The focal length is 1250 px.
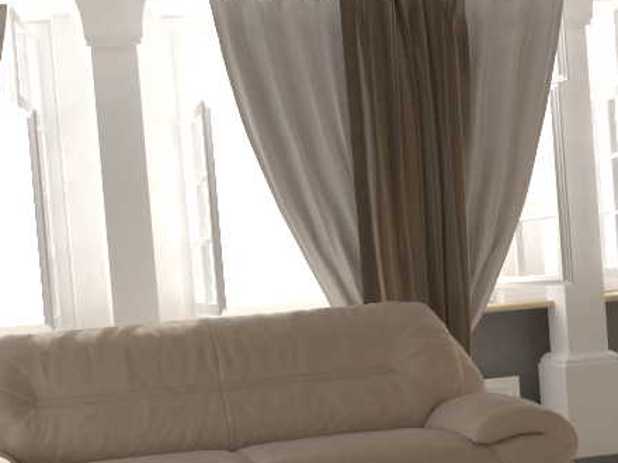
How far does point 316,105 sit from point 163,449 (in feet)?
5.67

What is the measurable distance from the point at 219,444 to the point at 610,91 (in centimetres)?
288

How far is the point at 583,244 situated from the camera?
5934 millimetres

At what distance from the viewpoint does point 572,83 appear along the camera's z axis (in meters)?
5.96

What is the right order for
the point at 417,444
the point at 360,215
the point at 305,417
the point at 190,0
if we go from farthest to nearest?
1. the point at 190,0
2. the point at 360,215
3. the point at 305,417
4. the point at 417,444

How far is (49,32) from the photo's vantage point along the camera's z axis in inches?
231

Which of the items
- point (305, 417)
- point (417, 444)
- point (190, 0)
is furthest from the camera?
point (190, 0)

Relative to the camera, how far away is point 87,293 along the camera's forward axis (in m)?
5.73

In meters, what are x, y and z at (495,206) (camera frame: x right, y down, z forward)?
(0.80, -0.10, 5.44)

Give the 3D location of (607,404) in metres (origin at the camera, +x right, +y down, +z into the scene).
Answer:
(1.40, 0.82, 5.87)

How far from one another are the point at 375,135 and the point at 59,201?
159 cm

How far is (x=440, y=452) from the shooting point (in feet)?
12.9

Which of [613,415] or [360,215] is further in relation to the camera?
[613,415]

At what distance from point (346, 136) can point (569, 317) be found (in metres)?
1.47

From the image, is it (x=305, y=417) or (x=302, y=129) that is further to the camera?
(x=302, y=129)

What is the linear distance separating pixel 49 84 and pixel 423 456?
286 cm

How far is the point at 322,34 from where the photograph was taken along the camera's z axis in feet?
17.4

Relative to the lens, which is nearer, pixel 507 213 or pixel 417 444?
pixel 417 444

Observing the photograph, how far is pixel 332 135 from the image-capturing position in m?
5.28

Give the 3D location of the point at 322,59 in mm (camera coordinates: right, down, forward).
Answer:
(54, -720, 5303)

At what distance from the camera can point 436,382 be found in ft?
14.6

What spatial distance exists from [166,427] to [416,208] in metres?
1.65

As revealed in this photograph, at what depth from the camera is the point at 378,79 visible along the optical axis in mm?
5278
